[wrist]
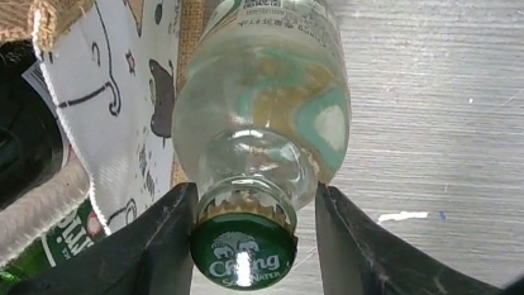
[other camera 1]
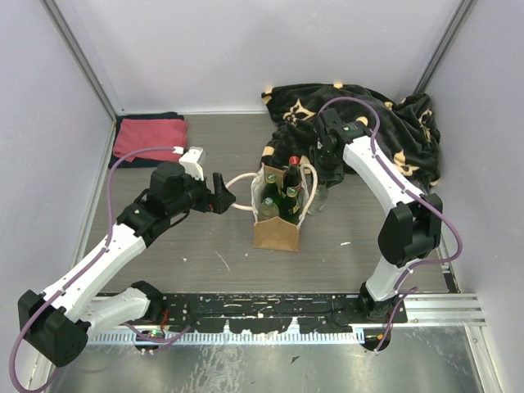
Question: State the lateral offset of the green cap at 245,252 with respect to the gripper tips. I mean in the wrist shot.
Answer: 0.1 inches to the left

